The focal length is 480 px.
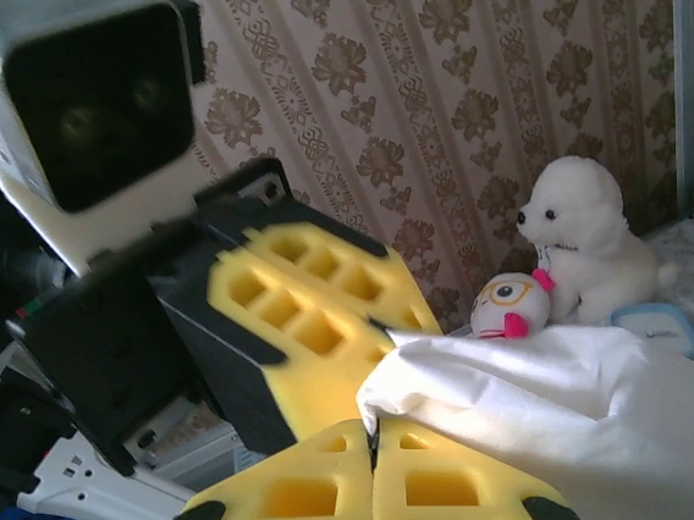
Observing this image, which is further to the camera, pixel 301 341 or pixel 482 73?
pixel 482 73

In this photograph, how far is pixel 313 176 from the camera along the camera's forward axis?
62.9 cm

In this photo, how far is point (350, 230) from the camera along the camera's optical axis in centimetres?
13.9

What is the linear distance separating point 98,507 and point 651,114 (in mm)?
845

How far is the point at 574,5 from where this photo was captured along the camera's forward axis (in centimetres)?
58.7

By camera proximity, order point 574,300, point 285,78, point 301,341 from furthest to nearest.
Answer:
1. point 574,300
2. point 285,78
3. point 301,341

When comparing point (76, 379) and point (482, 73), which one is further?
point (482, 73)

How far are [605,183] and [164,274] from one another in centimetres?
56.7

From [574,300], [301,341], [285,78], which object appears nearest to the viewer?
[301,341]

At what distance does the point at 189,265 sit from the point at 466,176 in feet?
1.965

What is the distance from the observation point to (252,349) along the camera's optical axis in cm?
10.7

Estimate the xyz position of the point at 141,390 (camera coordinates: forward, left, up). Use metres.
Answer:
(0.139, 0.059, -0.038)

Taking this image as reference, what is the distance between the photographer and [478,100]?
0.624 metres

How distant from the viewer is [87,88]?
105mm

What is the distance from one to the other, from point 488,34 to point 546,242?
273 mm

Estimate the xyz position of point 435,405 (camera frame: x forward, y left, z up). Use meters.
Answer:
(0.086, -0.016, -0.027)

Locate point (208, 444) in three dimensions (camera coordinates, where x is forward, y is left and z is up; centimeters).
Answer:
(78.2, 22.6, -30.2)

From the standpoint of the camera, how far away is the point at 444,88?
1.990ft

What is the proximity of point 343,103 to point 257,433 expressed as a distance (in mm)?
521

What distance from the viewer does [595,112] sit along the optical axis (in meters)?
0.669

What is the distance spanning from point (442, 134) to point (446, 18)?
14.1cm

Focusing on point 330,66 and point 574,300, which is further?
point 574,300

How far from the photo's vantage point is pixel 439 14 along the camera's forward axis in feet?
1.840
